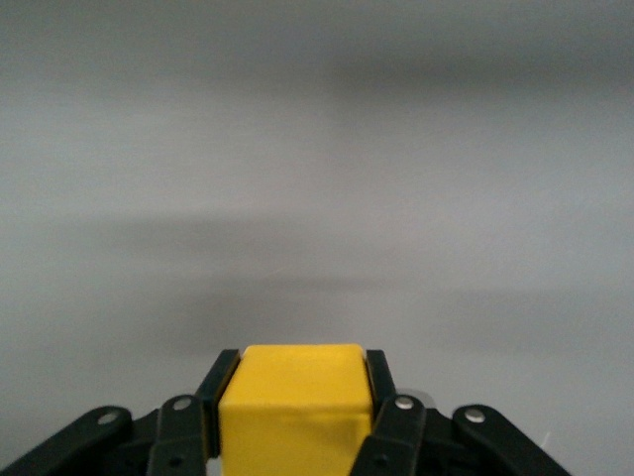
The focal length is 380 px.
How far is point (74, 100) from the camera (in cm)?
30.0
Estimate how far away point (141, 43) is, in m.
0.29
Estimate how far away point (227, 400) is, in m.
0.12
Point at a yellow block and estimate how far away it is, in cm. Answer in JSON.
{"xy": [295, 406], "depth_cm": 11.6}
